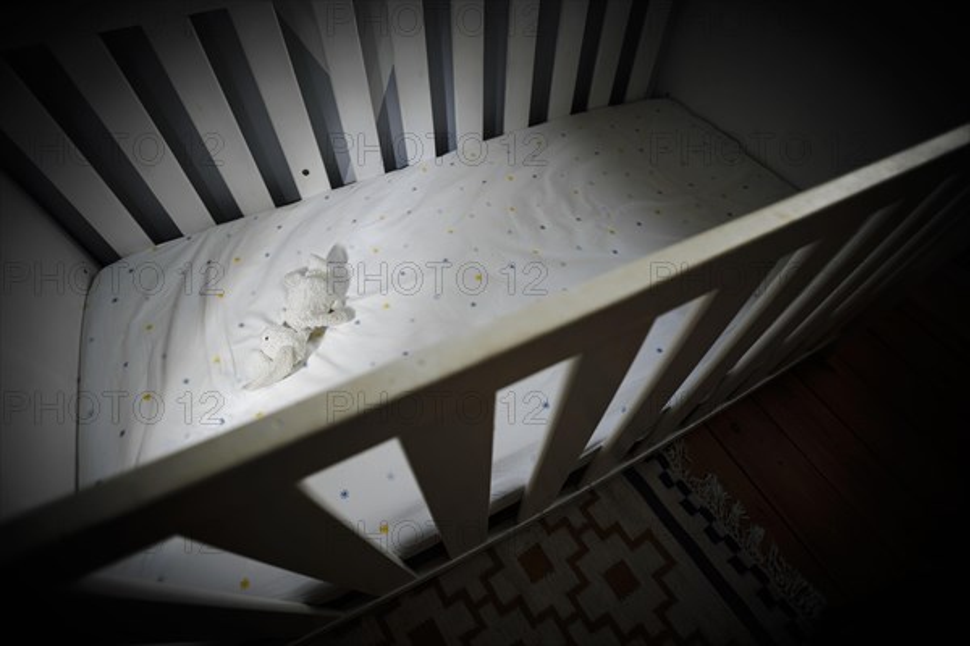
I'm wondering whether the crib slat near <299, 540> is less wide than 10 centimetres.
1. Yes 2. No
1. Yes
